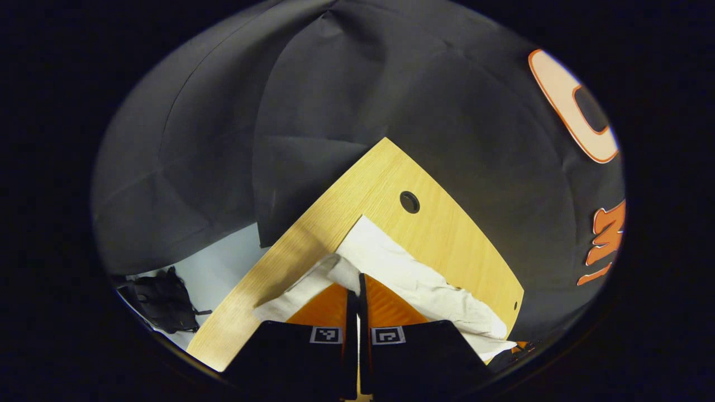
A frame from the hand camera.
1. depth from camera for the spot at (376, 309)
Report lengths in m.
0.090m
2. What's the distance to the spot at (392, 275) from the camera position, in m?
0.288m
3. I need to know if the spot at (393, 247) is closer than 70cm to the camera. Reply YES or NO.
YES
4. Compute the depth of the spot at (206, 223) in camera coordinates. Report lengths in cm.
48.5cm
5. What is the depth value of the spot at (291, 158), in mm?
463mm
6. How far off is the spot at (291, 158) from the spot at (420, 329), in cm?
50.1cm
